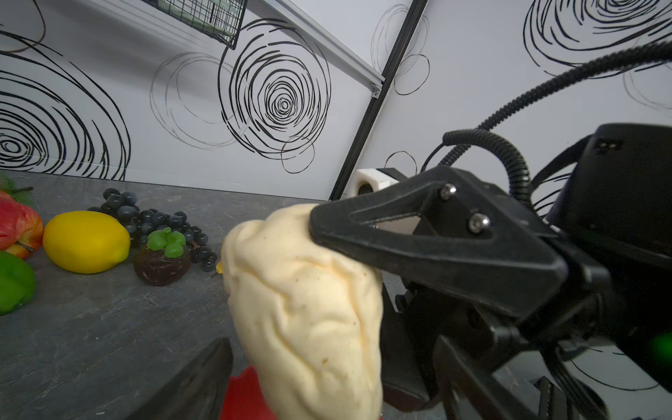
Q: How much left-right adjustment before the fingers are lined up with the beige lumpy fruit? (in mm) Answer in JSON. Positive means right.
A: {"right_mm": -9}
